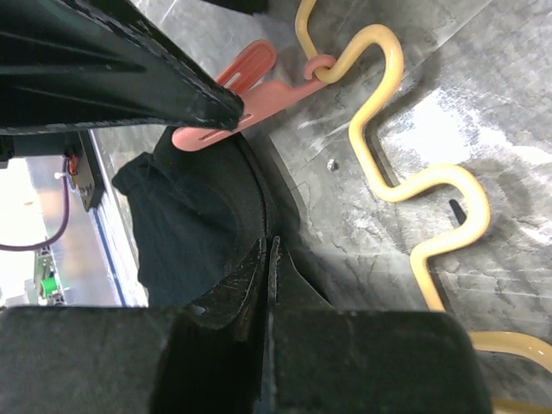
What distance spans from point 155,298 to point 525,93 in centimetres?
28.7

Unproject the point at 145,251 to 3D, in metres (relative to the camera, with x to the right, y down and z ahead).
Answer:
(-0.114, 0.038, 0.281)

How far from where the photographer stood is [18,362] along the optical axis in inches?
1.21

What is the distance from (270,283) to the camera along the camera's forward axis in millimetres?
96

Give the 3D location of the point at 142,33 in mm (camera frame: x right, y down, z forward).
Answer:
(-35, -43, 83)

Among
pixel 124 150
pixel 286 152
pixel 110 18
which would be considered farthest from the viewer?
pixel 124 150

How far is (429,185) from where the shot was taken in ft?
0.333

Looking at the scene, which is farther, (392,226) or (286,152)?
(286,152)

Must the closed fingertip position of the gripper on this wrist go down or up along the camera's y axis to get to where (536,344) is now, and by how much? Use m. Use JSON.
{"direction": "down", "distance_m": 0.019}

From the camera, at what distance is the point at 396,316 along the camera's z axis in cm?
3.3

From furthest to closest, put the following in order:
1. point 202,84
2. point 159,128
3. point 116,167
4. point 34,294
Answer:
1. point 34,294
2. point 116,167
3. point 159,128
4. point 202,84

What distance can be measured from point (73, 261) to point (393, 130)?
598 millimetres

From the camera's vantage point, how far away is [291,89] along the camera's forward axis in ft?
0.419

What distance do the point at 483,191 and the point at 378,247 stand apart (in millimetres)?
44

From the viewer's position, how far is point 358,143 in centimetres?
11.7

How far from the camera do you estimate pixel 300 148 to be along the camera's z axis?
0.145 meters

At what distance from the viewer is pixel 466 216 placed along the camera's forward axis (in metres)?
0.100

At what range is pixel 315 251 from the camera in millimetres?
148

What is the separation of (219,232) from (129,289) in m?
0.215

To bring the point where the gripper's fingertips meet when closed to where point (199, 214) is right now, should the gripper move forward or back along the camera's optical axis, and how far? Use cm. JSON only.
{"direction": "forward", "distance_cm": 5.9}

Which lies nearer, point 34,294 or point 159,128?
point 159,128

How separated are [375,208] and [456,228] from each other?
1.20 inches

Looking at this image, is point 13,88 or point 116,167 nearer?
point 13,88

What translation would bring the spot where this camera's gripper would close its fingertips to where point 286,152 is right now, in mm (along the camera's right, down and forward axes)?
(7, -42, 3)

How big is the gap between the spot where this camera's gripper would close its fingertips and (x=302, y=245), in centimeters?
1.5

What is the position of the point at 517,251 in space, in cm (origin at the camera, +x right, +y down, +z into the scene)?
(6.4, 1.3, 9.2)

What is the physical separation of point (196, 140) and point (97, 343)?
0.130 metres
